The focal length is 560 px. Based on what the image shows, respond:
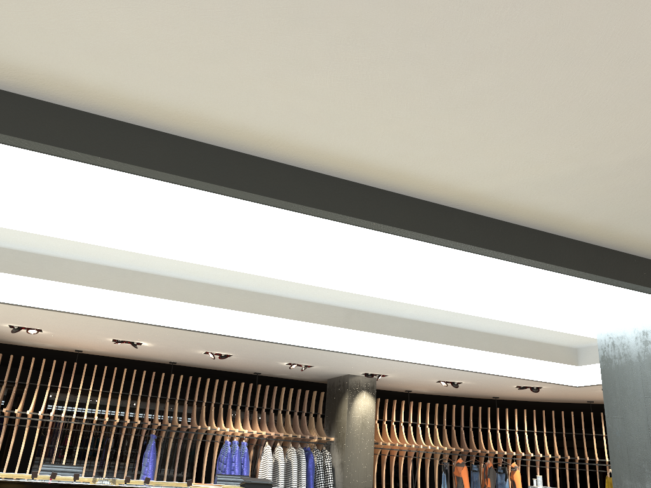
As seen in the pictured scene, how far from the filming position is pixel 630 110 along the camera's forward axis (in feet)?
8.66

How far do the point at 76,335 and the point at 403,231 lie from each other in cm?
774

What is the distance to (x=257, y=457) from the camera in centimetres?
1107

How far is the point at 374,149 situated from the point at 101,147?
1.46 metres

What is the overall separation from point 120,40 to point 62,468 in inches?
247

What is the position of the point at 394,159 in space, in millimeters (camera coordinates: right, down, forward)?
(394, -429, 3219)

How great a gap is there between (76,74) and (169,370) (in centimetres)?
1227

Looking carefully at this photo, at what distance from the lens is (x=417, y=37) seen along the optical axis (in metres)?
2.29

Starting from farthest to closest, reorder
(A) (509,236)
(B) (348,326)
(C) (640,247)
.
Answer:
1. (B) (348,326)
2. (C) (640,247)
3. (A) (509,236)

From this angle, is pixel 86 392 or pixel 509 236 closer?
pixel 509 236

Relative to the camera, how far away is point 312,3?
2157mm

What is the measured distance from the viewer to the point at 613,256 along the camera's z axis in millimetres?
4234

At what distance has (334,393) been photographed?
11940 mm

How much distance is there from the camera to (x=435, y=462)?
12.7 m

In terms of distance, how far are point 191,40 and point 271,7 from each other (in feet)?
1.38

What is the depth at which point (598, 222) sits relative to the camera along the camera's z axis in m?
3.82

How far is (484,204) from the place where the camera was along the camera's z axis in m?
3.69

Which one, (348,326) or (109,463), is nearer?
(348,326)

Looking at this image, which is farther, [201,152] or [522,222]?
[522,222]

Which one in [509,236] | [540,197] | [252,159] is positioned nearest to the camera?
[252,159]

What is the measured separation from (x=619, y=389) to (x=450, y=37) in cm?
437

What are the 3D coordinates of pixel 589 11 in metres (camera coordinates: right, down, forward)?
(0.98, -0.83, 2.10)

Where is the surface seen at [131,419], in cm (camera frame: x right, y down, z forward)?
(-585, 560, 1703)
